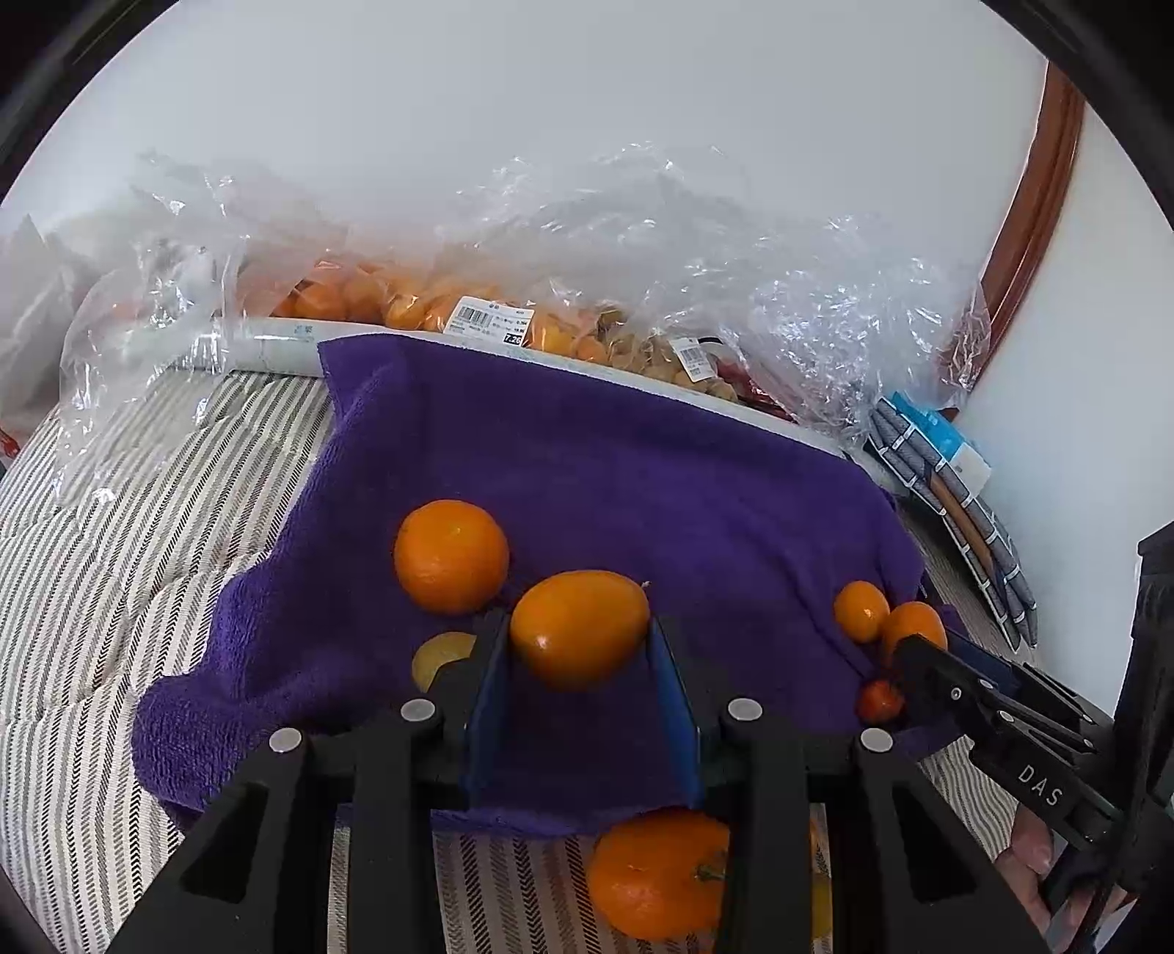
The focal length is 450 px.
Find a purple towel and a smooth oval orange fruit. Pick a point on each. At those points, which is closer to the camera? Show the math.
Purple towel: at (624, 477), depth ≈ 23.9 cm
Smooth oval orange fruit: at (580, 627), depth ≈ 10.6 cm
Depths: 10.6 < 23.9
Closer to the camera: smooth oval orange fruit
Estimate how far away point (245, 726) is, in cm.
6.9
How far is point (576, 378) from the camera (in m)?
0.241
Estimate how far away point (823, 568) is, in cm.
23.1
